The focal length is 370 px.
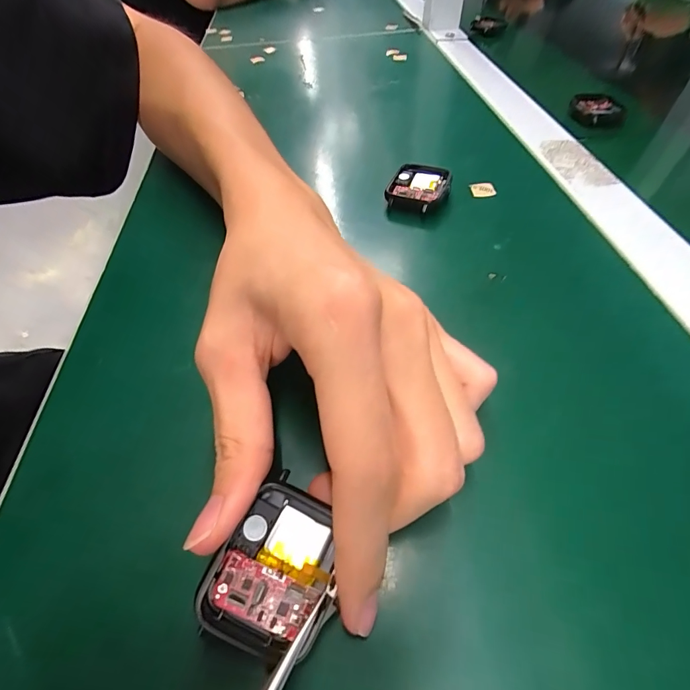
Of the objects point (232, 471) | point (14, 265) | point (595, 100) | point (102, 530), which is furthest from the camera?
point (14, 265)

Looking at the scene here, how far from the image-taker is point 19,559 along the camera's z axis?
0.135m

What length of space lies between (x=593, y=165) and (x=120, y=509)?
1.150 ft

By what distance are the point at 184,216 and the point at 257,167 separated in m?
0.115

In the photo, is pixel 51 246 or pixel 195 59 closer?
pixel 195 59

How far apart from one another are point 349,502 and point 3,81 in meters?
0.276

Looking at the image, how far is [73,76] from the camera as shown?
225mm

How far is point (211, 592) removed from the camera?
109mm

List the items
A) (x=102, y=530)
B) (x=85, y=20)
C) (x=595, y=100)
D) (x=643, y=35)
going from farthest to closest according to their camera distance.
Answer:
1. (x=643, y=35)
2. (x=595, y=100)
3. (x=85, y=20)
4. (x=102, y=530)

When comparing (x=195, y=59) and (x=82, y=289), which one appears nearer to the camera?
(x=195, y=59)

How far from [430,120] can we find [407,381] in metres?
0.632

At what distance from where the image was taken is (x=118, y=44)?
24.9 centimetres

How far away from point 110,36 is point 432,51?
0.380 meters

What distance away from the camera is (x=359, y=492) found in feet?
0.323

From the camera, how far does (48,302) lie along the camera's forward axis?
1443mm

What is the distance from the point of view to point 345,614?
4.16 inches

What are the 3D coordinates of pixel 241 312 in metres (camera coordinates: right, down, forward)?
(-0.037, -0.012, 0.131)

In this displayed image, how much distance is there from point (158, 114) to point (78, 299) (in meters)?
1.522

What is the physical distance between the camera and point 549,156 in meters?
0.277

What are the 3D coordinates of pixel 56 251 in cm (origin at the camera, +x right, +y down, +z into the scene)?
(-109.2, -35.5, 140.5)

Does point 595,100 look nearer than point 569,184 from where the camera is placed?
No

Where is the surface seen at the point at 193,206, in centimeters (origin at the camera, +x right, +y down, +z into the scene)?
(-11.4, -10.3, 27.8)

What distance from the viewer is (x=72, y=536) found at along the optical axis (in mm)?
143
